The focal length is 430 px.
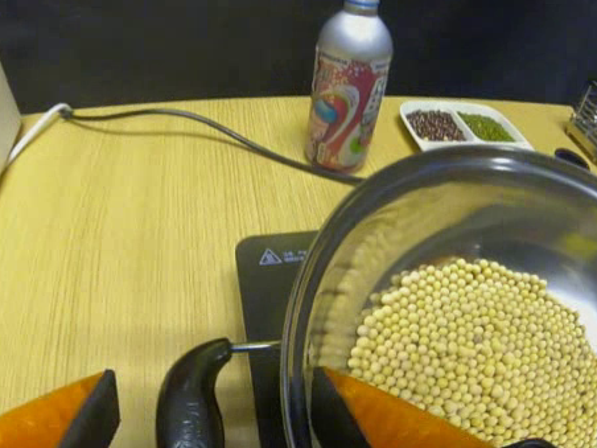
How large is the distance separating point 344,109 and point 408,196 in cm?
15.1

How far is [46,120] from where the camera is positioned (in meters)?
0.39

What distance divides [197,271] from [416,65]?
1.575 feet

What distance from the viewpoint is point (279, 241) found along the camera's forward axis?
25.4 cm

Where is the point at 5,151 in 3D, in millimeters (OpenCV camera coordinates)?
(-284, -80, 336)

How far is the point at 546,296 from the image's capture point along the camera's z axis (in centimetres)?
22.7

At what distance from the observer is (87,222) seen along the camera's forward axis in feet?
1.02

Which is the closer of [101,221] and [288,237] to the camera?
[288,237]

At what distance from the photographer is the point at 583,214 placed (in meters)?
0.21

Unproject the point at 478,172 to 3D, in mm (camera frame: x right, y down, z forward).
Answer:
(94, -29, 205)

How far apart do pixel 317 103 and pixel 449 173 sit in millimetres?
163

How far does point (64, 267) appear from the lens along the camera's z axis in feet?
0.90

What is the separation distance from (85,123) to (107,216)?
0.17 m

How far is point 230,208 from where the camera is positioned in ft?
1.10

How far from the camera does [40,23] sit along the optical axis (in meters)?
0.39

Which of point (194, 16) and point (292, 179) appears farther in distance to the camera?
point (194, 16)

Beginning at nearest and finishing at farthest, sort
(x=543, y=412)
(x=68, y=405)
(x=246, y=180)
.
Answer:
1. (x=68, y=405)
2. (x=543, y=412)
3. (x=246, y=180)

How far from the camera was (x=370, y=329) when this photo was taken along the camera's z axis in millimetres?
202

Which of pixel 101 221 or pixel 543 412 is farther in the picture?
pixel 101 221

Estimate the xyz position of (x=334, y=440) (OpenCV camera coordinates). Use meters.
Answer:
(0.013, 0.072, 0.110)

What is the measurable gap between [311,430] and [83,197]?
0.30 meters

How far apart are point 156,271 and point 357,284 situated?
155mm

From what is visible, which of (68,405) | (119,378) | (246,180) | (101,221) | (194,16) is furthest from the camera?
(194,16)
